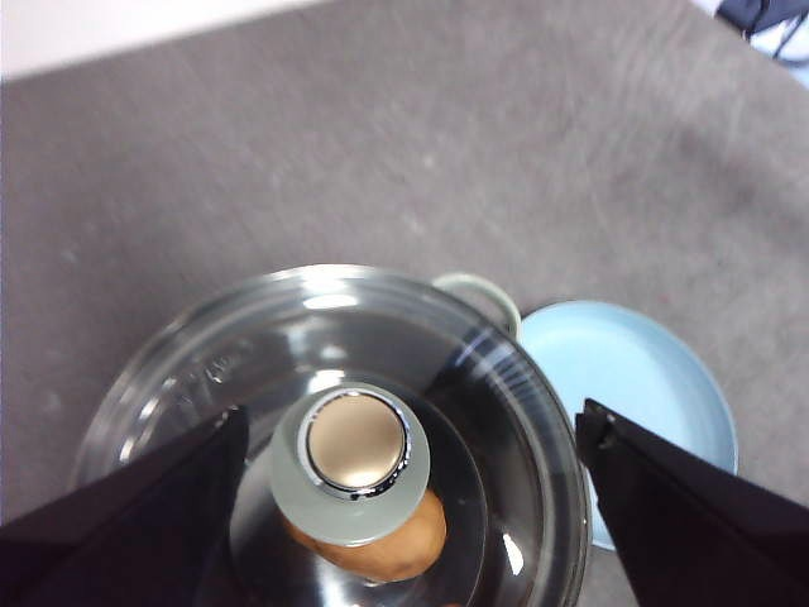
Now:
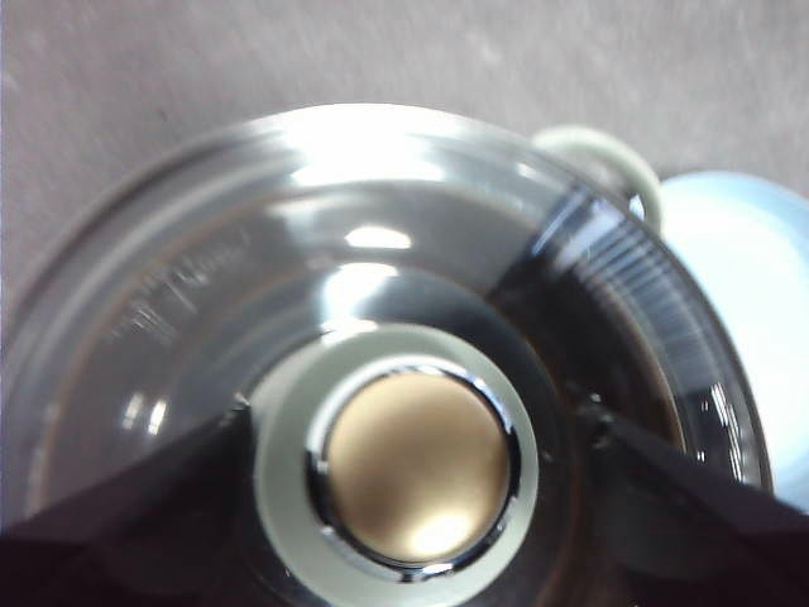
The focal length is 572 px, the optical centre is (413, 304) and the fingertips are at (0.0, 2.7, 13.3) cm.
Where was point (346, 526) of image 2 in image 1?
[320, 471]
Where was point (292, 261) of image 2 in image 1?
[284, 366]
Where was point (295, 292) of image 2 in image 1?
[285, 390]
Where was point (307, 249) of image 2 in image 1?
[295, 358]
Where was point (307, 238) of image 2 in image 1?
[295, 350]
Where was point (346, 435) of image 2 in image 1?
[319, 426]
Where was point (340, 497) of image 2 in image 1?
[316, 456]
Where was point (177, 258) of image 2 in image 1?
[209, 362]
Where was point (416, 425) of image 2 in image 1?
[355, 420]
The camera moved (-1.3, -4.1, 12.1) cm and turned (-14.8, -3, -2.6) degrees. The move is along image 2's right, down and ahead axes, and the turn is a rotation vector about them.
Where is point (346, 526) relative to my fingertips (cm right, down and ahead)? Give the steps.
Match in image 1: (320, 471)
Lens distortion: small
Without the rotation = (320, 471) rotated by (14.8, 3, 2.6) degrees = (350, 315)
Parallax in y = 315 - 526 = -211 px
Pixels from centre = 315 - 304 = 11 px
Depth = (focal length · move down - pixels from centre · move ahead) / parallax = (572 · (-4.1) - 11 · 12.1) / (-211) = (-2345.2 - 133.1) / (-211) = -2478.3 / (-211) = 11.7 cm
Right of the camera = (x - centre x) · depth / focal length = (346 - 413) · 11.7 / 572 = -1.4 cm
Down from the camera = (y - centre y) · depth / focal length = (526 - 304) · 11.7 / 572 = 4.5 cm
From the fingertips = (right, down, depth) - fingertips = (-1.4, 4.5, 11.7) - (0.0, 2.7, 13.3) = (-1.4, 1.8, -1.6) cm
Between the fingers? maybe
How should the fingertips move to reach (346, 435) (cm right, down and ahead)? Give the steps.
Match in image 1: (319, 426)
Lens distortion: small
Without the rotation = (319, 426) rotated by (14.8, 3, 2.6) degrees = (349, 273)
Parallax in y = 273 - 435 = -162 px
Pixels from centre = 273 - 304 = -31 px
Depth = (focal length · move down - pixels from centre · move ahead) / parallax = (572 · (-4.1) - (-31) · 12.1) / (-162) = (-2345.2 - (-375.1)) / (-162) = -1970.1 / (-162) = 12.2 cm
Right of the camera = (x - centre x) · depth / focal length = (346 - 413) · 12.2 / 572 = -1.4 cm
Down from the camera = (y - centre y) · depth / focal length = (435 - 304) · 12.2 / 572 = 2.8 cm
From the fingertips = (right, down, depth) - fingertips = (-1.4, 2.8, 12.2) - (0.0, 2.7, 13.3) = (-1.4, 0.1, -1.1) cm
Between the fingers? yes
